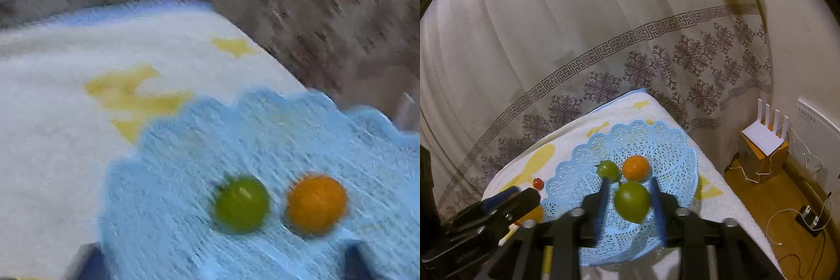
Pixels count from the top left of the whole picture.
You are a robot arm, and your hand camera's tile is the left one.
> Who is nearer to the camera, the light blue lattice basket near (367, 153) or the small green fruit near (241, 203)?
small green fruit
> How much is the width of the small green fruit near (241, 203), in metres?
0.034
